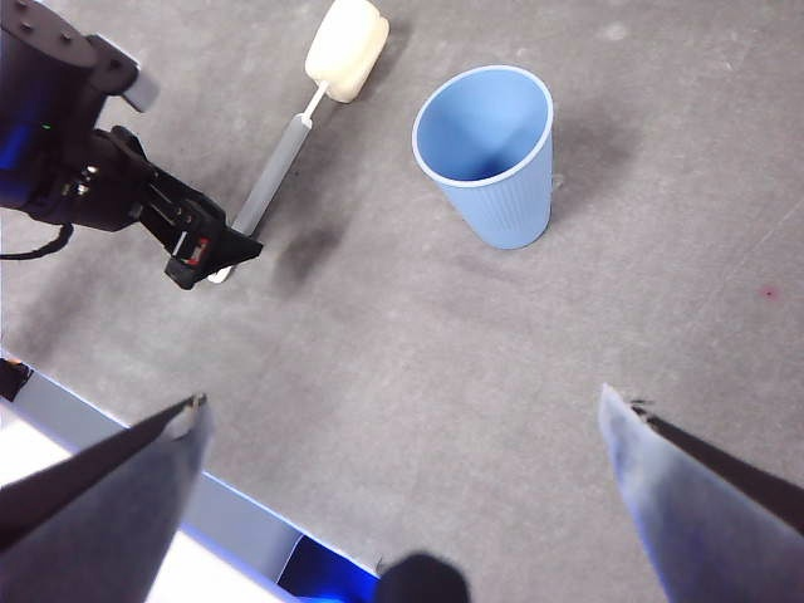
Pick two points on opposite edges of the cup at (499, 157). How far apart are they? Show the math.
Real size ~ 7.9 cm
Edge pixels: (414, 156), (551, 158)
Size in the image = sqrt((551 - 414)**2 + (158 - 156)**2) = 137 px
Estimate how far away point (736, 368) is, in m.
0.34
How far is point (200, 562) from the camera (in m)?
0.41
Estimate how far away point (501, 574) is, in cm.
33.6
